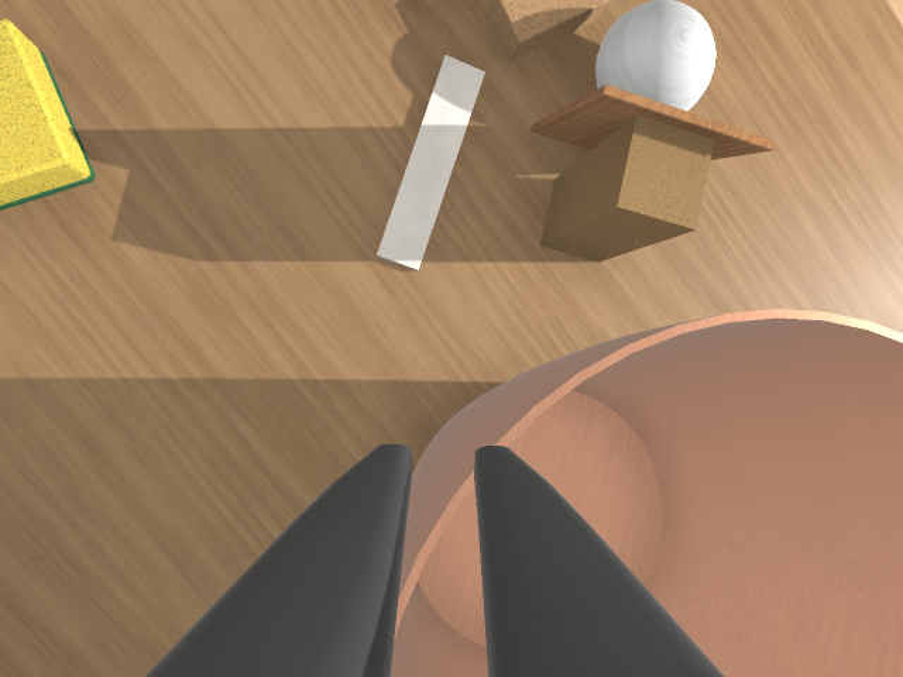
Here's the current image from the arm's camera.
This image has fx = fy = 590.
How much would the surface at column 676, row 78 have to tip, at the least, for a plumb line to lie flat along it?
53 degrees
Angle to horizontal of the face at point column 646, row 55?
39 degrees
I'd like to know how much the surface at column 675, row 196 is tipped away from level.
0 degrees
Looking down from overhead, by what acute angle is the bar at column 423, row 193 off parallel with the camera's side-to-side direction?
71 degrees
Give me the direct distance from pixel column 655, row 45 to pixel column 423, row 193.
14.8 centimeters
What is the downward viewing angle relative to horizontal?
79 degrees
